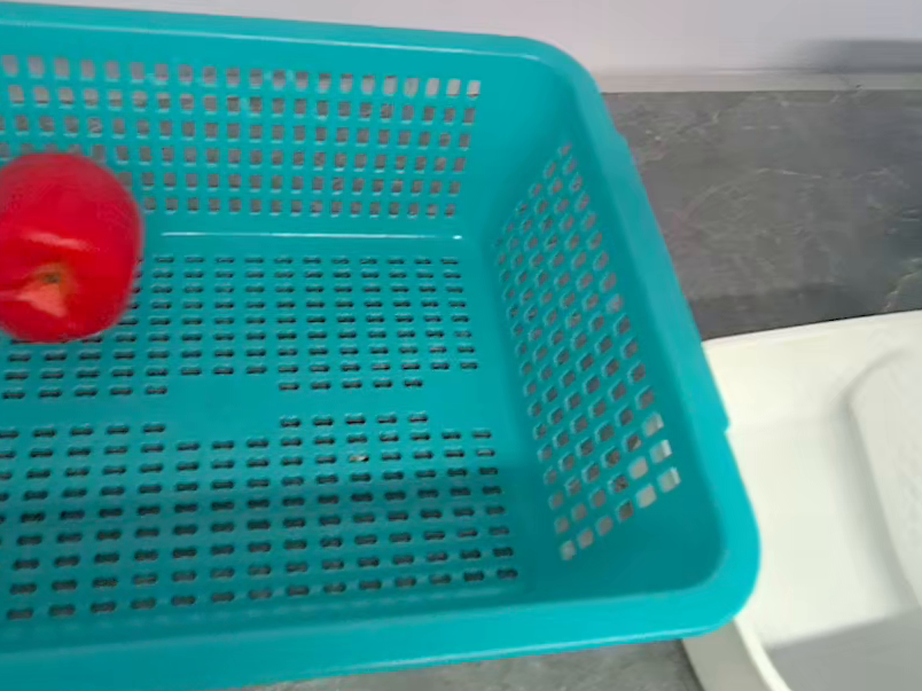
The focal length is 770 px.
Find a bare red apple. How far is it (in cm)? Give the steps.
Position in the image: (54, 245)
Edge pixels: (31, 342), (75, 155)
Span in pixels = sqrt((75 - 31)^2 + (342 - 155)^2) = 192 px
True span: about 7.8 cm
Depth = focal length * true span / span in pixels = 770 * 7.8 / 192 = 31.3 cm
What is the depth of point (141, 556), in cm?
32.1
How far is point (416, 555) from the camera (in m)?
0.34
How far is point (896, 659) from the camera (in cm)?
35.0
